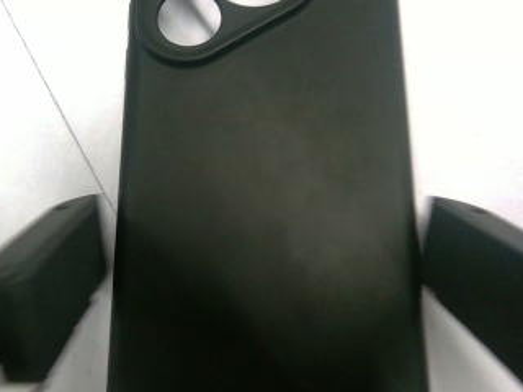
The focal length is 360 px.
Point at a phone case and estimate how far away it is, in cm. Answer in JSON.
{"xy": [265, 278], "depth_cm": 8.0}
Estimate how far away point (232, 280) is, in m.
0.080
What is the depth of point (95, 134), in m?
0.104
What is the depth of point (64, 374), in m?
0.093
